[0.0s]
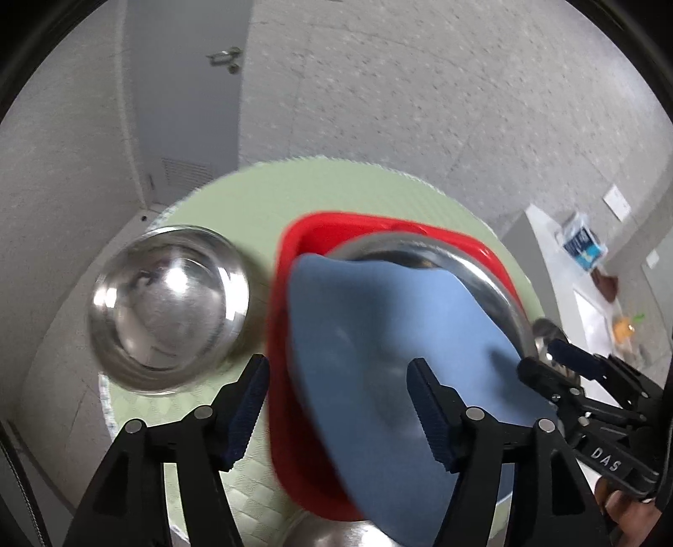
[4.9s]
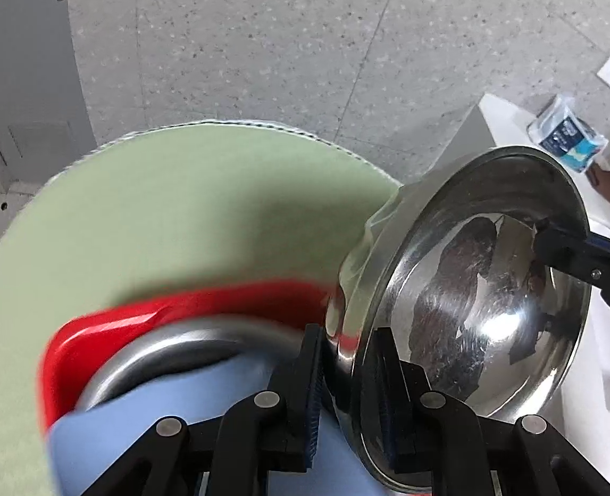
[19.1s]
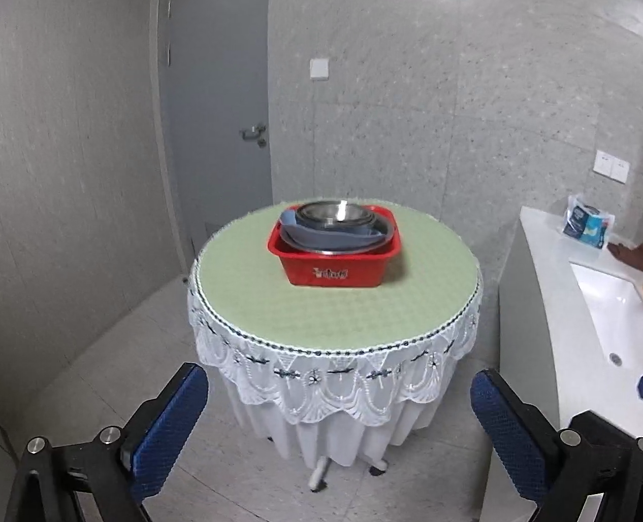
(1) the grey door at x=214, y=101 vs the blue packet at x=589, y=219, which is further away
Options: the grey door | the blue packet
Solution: the grey door
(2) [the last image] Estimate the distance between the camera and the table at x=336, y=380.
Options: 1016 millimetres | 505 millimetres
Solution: 505 millimetres
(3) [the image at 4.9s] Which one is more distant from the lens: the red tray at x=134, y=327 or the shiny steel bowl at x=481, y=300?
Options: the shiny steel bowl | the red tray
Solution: the red tray
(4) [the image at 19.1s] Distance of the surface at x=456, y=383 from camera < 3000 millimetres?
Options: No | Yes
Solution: Yes
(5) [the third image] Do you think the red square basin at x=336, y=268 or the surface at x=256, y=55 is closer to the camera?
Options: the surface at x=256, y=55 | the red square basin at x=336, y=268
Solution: the red square basin at x=336, y=268
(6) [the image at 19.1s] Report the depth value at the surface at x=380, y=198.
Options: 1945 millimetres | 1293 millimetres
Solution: 1293 millimetres
